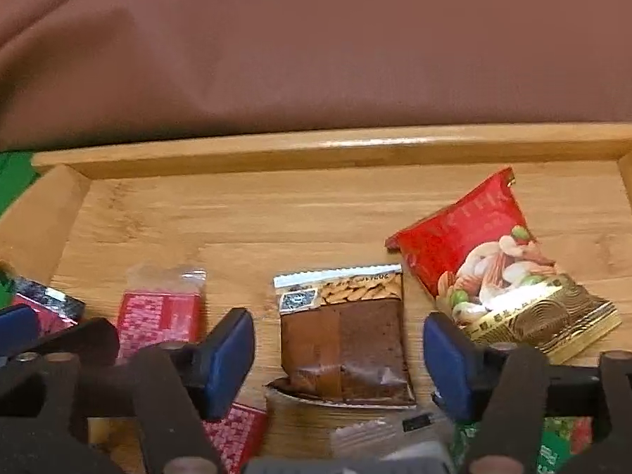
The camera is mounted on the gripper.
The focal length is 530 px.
Q1. Which side of the photo, bottom or top, should a crop start from so that the brown snack bar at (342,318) disappears before the green packet at (557,445)?
A1. top

Q2. To separate the brown snack bar from the green packet at (557,445) by inserting the gripper between them, on which side of the green packet at (557,445) does it enter in the image, left or right?
A2. left

Q3. Turning the picture a quarter turn clockwise, is the brown snack bar then above or below the green packet at (557,445)?
A3. above

Q4. The wooden tray at (607,197) would vanish from the frame earliest under a pan in which direction, right or left?
A4. left

Q5. If a robot cleared objects in order of distance from the camera, farthest first, would the brown snack bar be cleared before the green packet at (557,445)?
A5. yes

